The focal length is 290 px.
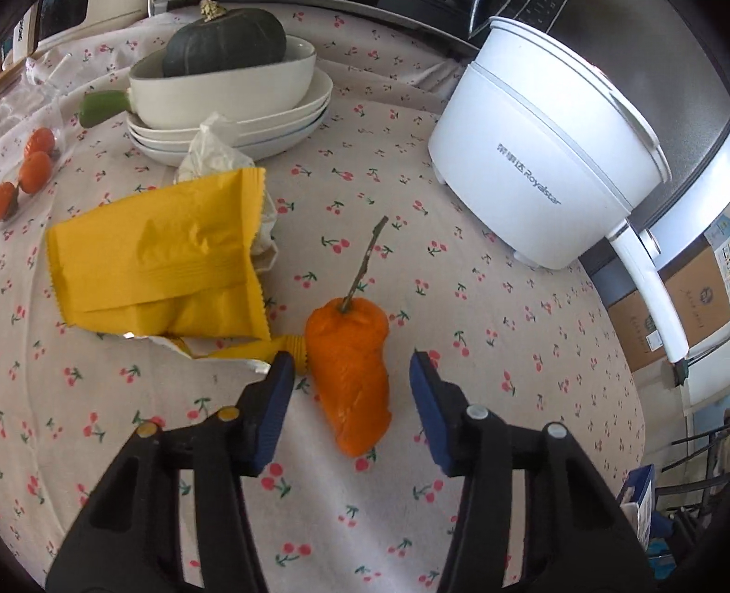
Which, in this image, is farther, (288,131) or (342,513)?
(288,131)

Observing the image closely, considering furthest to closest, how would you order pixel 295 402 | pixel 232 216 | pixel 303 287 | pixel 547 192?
pixel 547 192 > pixel 303 287 > pixel 295 402 > pixel 232 216

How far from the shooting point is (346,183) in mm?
205

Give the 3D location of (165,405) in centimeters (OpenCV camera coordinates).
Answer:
(-9.3, 5.2, 10.3)

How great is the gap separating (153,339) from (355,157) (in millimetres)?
210

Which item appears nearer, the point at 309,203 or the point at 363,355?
the point at 363,355

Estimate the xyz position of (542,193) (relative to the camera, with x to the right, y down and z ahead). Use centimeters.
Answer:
(13.8, -7.7, 17.8)

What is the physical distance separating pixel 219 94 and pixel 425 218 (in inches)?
6.83

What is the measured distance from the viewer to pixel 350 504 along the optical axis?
0.106m

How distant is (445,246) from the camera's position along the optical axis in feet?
0.687

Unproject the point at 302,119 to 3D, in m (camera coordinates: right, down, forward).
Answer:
(-0.041, -0.120, 0.162)

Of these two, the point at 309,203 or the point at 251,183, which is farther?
the point at 309,203

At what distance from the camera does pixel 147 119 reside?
0.121 m

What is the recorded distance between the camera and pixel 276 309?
0.458 ft

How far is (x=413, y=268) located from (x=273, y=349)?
0.107 m

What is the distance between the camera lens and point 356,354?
113 mm

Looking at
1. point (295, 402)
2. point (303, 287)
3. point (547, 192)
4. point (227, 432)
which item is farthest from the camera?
point (547, 192)

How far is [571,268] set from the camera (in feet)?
0.956

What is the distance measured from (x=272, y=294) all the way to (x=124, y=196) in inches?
5.36

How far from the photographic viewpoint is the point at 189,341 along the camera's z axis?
0.119 meters

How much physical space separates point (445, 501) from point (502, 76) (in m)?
0.286

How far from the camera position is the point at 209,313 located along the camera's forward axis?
10.5 cm

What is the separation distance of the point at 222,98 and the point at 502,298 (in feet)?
0.793
